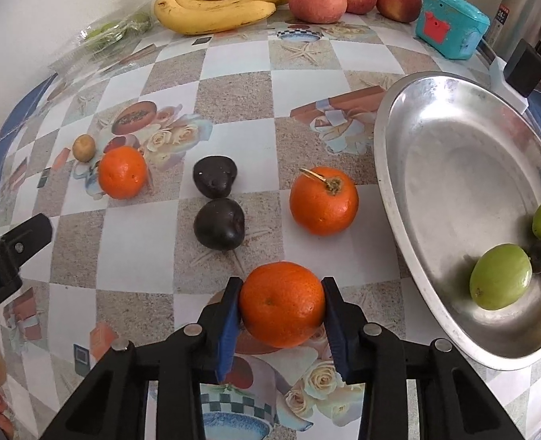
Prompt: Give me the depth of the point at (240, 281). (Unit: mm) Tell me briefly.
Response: About 110 mm from the camera.

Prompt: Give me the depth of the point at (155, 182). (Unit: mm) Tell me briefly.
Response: About 162 mm from the camera.

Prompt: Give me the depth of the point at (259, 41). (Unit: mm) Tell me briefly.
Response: About 215 mm from the camera.

